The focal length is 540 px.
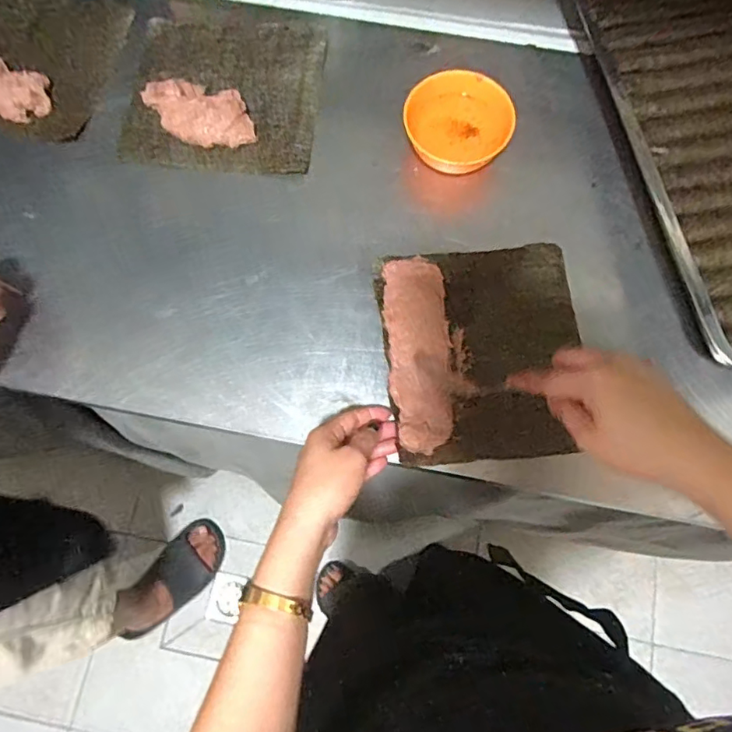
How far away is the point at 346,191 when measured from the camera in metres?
0.554

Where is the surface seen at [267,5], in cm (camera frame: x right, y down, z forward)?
(-11.3, -41.2, 61.9)

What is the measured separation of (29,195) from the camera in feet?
1.828

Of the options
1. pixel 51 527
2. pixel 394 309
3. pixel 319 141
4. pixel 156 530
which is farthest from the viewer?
pixel 156 530

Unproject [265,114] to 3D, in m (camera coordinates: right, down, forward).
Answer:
(-0.108, -0.270, 0.580)

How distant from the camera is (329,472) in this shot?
388 mm

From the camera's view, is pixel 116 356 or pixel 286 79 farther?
pixel 286 79

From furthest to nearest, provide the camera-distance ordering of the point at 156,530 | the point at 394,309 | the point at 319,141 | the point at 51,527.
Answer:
the point at 156,530 → the point at 51,527 → the point at 319,141 → the point at 394,309

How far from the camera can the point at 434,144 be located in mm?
552

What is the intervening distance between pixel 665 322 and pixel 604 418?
0.807 ft

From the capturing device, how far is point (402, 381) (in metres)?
0.490

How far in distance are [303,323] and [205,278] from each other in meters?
0.111

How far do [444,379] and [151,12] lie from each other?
21.23 inches

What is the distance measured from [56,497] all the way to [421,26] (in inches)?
43.69

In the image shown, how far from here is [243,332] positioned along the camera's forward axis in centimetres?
51.8

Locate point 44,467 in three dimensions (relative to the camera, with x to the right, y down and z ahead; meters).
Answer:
(-0.668, 0.211, 1.126)

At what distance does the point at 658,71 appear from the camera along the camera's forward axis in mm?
569

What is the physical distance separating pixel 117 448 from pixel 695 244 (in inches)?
32.27

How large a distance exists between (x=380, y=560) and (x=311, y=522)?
95.5cm

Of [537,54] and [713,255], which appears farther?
[537,54]

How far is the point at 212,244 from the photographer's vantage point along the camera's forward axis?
1.785ft

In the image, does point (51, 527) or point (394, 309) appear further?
point (51, 527)

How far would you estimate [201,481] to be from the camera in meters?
1.284
